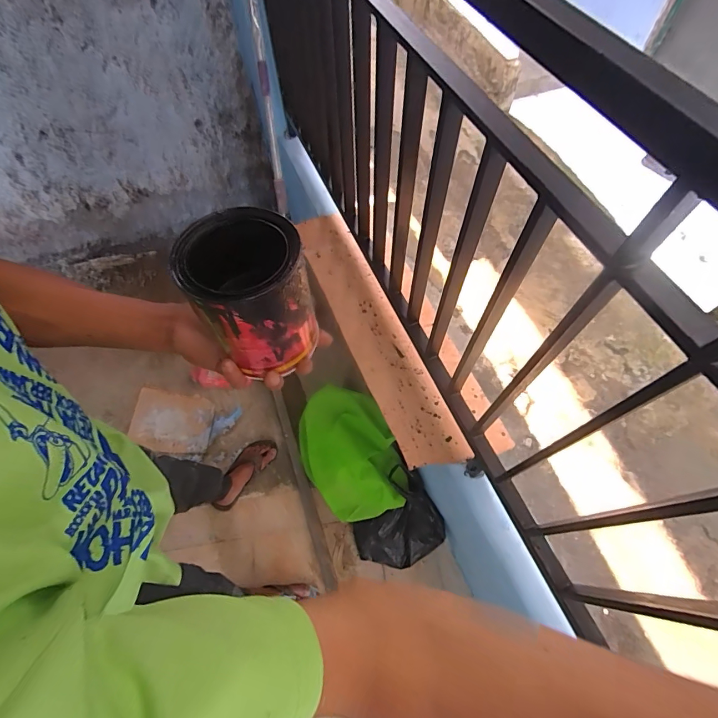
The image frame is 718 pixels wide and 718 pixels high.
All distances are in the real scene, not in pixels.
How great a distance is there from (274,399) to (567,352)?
122.2 cm

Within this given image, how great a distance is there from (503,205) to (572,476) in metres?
1.456

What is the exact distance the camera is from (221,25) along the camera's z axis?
4.473 feet

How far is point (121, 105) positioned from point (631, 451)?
2306 millimetres

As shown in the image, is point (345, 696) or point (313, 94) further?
point (313, 94)

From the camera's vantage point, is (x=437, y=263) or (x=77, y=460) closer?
(x=77, y=460)

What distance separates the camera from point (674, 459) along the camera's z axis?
57.99 inches

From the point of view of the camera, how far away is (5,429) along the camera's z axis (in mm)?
216

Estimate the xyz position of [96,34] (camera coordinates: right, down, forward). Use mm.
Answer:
(-853, -1055, 1292)

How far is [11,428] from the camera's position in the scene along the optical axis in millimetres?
220

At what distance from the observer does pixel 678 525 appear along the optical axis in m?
1.446

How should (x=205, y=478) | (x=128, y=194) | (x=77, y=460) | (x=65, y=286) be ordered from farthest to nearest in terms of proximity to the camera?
(x=128, y=194), (x=205, y=478), (x=65, y=286), (x=77, y=460)

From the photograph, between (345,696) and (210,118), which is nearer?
(345,696)

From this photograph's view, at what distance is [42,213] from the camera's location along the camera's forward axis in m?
1.668

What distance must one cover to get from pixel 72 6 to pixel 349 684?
6.021ft

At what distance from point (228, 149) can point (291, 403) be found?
1148mm

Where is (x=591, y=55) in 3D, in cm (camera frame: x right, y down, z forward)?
(18.2, -23.7, 31.1)

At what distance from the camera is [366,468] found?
1.123 meters

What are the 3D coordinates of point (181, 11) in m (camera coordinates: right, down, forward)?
(-0.590, -1.156, 1.325)

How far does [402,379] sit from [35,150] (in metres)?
1.615

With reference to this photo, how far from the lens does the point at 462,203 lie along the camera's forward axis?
2.050 metres

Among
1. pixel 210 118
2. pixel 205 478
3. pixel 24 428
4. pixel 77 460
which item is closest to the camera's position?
pixel 24 428

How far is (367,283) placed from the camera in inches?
47.11
